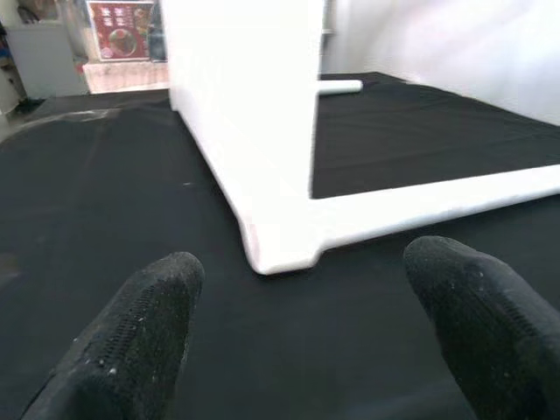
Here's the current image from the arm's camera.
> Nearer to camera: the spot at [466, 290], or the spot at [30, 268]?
the spot at [466, 290]
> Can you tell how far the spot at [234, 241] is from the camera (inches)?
about 11.4 inches
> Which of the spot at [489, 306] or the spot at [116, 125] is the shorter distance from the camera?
the spot at [489, 306]
